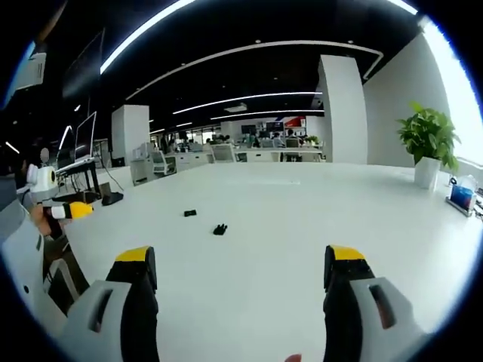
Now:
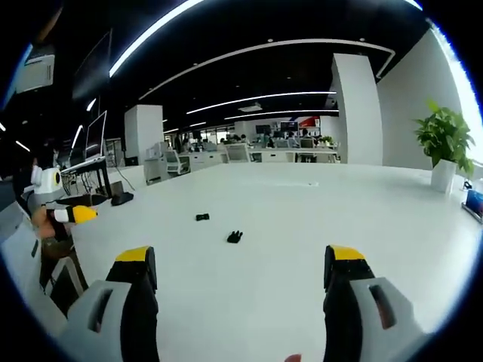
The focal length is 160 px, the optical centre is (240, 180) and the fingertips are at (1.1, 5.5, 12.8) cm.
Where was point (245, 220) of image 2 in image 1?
[232, 218]
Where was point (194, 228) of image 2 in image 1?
[183, 224]
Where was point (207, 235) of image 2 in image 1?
[195, 231]
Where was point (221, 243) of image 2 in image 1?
[210, 239]
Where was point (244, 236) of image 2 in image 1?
[229, 231]
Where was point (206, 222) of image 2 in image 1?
[194, 218]
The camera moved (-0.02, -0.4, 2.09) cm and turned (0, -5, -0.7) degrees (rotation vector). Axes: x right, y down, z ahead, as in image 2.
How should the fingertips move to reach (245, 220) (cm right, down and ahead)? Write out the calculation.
In image 1: (232, 218)
Lens distortion: small
Corrected for the turn = (232, 218) rotated by (0, 5, 0.7) degrees = (246, 218)
Shift in y = 218 - 220 = -2 px, too small to triangulate
Depth: about 33.7 cm
Right of the camera: about 1.1 cm
Down from the camera: about 8.6 cm
From the fingertips = (right, down, depth) - fingertips = (1.1, 8.6, 33.7) - (1.1, 5.5, 12.8) = (0.0, 3.1, 20.9) cm
Between the fingers? no
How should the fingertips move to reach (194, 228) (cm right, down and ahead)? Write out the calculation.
In image 1: (183, 224)
Lens distortion: small
Corrected for the turn = (183, 224) rotated by (0, 5, 0.7) degrees = (198, 222)
Shift in y = 222 - 228 = -6 px, too small to triangulate
Depth: about 30.7 cm
Right of the camera: about -9.5 cm
Down from the camera: about 9.8 cm
From the fingertips = (right, down, depth) - fingertips = (-9.5, 9.8, 30.7) - (1.1, 5.5, 12.8) = (-10.6, 4.3, 17.9) cm
Between the fingers? no
